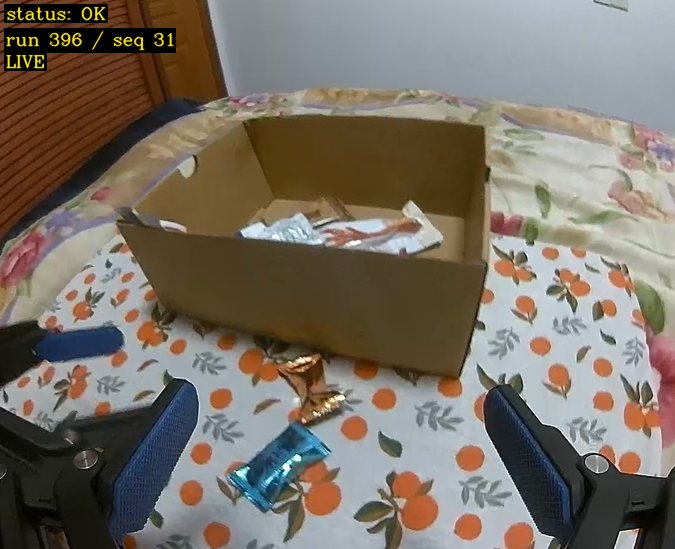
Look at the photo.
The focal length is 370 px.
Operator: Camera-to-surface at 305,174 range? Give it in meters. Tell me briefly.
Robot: Depth: 0.471 meters.
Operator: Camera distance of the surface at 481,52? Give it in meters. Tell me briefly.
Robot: 1.333 meters or so.
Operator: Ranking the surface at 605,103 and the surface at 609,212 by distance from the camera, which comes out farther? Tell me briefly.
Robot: The surface at 605,103.
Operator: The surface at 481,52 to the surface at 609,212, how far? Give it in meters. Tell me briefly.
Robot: roughly 1.278 meters
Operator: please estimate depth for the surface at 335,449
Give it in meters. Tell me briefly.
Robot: Maybe 0.247 meters.
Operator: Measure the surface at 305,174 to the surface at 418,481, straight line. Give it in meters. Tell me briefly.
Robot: That's roughly 0.385 meters.
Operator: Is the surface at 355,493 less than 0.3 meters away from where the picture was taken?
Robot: yes
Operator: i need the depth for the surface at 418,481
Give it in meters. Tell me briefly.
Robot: 0.221 meters.
